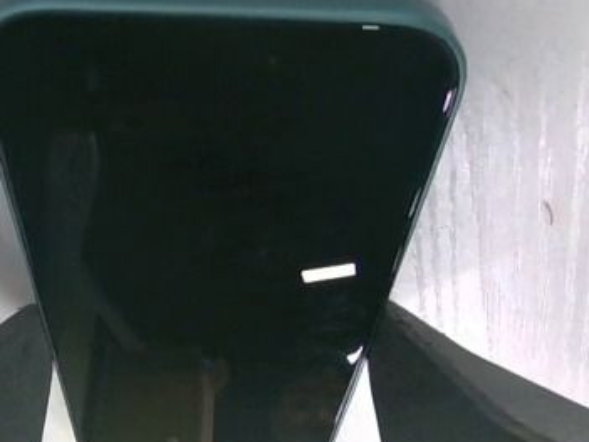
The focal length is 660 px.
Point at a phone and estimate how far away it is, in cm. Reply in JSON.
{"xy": [217, 153], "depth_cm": 10.5}
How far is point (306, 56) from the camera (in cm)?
9.3
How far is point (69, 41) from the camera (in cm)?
9.2
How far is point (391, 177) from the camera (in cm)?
10.8
